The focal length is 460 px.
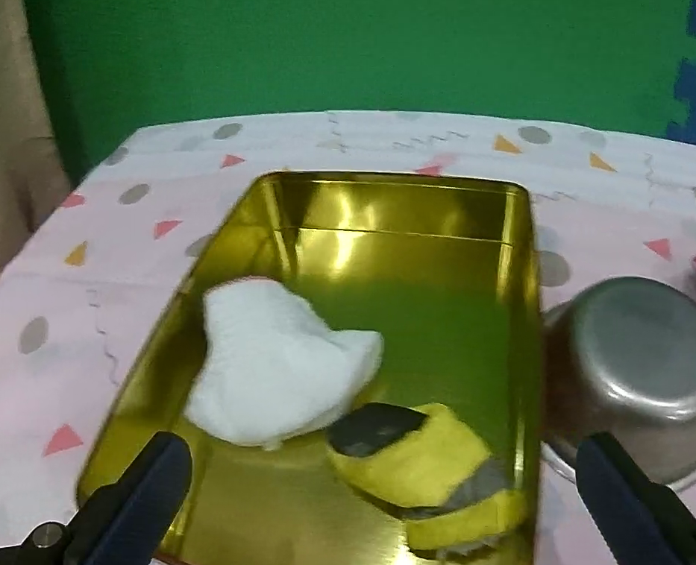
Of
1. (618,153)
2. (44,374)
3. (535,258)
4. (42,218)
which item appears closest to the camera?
(535,258)

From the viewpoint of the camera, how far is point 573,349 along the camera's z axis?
188 millimetres

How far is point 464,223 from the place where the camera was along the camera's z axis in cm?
28.9

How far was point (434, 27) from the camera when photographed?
0.388 meters

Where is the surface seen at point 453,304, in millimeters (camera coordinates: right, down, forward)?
(61, 13, 263)

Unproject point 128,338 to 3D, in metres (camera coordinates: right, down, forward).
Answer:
(-0.142, 0.034, 0.272)

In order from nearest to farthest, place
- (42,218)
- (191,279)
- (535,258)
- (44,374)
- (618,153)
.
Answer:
(535,258) < (191,279) < (44,374) < (618,153) < (42,218)

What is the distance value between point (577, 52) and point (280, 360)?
1.290ft

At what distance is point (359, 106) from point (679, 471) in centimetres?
43.2

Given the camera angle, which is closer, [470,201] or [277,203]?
[470,201]

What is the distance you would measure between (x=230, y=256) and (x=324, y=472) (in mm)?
138

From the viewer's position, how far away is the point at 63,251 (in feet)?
1.172

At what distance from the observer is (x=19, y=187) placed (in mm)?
458

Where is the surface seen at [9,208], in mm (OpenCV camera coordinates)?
(-391, -89, 419)

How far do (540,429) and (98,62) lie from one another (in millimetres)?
630

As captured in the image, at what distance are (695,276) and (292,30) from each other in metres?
0.429

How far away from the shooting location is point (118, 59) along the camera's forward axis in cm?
48.5

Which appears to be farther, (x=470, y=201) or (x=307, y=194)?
(x=307, y=194)

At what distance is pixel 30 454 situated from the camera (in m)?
0.214

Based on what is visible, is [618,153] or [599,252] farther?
[618,153]

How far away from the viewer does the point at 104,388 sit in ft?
0.805

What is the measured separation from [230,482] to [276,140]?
1.096 ft

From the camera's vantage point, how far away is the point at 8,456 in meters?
0.213
